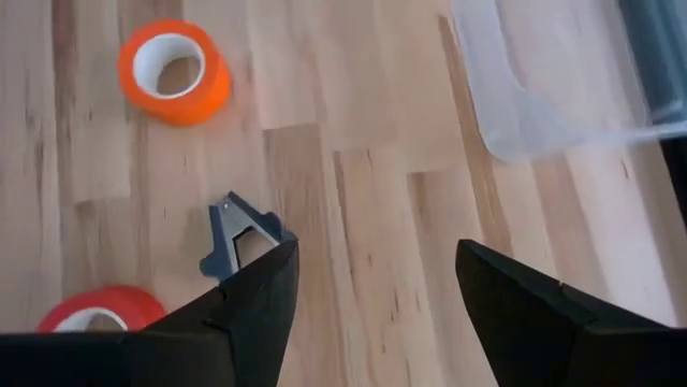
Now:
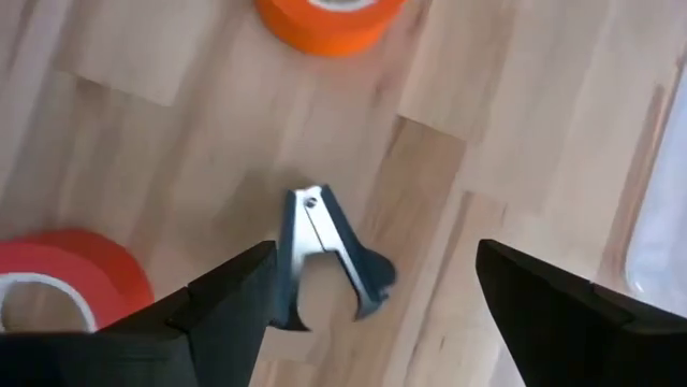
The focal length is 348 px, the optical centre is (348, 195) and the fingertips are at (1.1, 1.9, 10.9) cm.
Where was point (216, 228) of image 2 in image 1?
[182, 250]
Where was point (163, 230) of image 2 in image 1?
[154, 266]
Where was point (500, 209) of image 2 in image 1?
[365, 152]
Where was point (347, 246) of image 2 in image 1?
[255, 220]
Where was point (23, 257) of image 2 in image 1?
[78, 301]
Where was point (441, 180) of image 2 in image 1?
[312, 153]
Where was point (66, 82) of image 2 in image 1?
[70, 211]
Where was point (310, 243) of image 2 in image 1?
[234, 230]
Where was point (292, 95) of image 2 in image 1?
[194, 153]
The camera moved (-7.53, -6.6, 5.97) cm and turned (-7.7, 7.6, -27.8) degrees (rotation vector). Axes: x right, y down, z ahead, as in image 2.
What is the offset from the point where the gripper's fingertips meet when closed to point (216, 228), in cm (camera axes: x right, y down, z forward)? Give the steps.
Match in image 1: (182, 250)
Lens distortion: small
Corrected for the turn = (182, 250) rotated by (7.7, -7.6, 27.8) degrees = (126, 105)
Parallax in y = 105 − 228 = -123 px
Pixels from centre = 105 − 195 = -90 px
Depth = (focal length × move down − pixels from centre × move ahead) / parallax = (348 × (-6.6) − (-90) × 5.97) / (-123) = (-2296.8 − (-537.3)) / (-123) = -1759.5 / (-123) = 14.3 cm
Right of the camera = (x − centre x) × depth / focal length = (216 − 348) × 14.3 / 348 = -5.4 cm
Down from the camera = (y − centre y) × depth / focal length = (228 − 195) × 14.3 / 348 = 1.4 cm
From the fingertips = (right, down, depth) − fingertips = (-5.4, 1.4, 14.3) − (1.1, 1.9, 10.9) = (-6.5, -0.5, 3.4) cm
Between the fingers? no
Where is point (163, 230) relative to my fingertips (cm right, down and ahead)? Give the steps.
Match in image 1: (154, 266)
Lens distortion: small
Corrected for the turn = (154, 266) rotated by (7.7, -7.6, 27.8) degrees = (89, 106)
Parallax in y = 106 − 230 = -124 px
Pixels from centre = 106 − 195 = -89 px
Depth = (focal length × move down − pixels from centre × move ahead) / parallax = (348 × (-6.6) − (-89) × 5.97) / (-124) = (-2296.8 − (-531.33)) / (-124) = -1765.47 / (-124) = 14.2 cm
Right of the camera = (x − centre x) × depth / focal length = (163 − 348) × 14.2 / 348 = -7.5 cm
Down from the camera = (y − centre y) × depth / focal length = (230 − 195) × 14.2 / 348 = 1.4 cm
From the fingertips = (right, down, depth) − fingertips = (-7.5, 1.4, 14.2) − (1.1, 1.9, 10.9) = (-8.6, -0.5, 3.3) cm
Between the fingers? no
